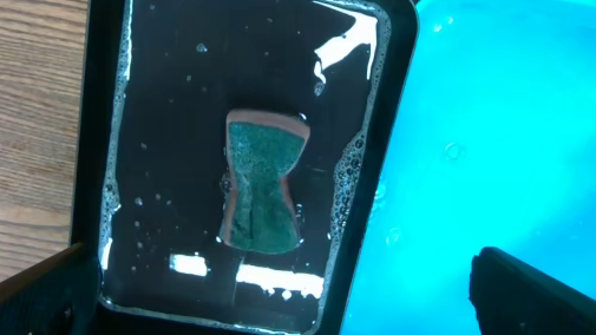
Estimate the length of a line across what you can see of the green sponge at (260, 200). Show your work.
Physical size ≈ 9.5 cm
Edge pixels: (255, 252), (269, 111)
Size in pixels = √((269 - 255)² + (252 - 111)²) = 142 px
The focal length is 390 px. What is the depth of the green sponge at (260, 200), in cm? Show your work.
Distance from the camera = focal length · physical size / size in pixels = 390 · 9.5 / 142 = 26.1 cm
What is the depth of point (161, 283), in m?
0.289
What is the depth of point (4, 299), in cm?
6.5
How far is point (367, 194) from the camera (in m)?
0.261
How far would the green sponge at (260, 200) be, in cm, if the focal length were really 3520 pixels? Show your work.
Distance from the camera = focal length · physical size / size in pixels = 3520 · 9.5 / 142 = 235.5 cm
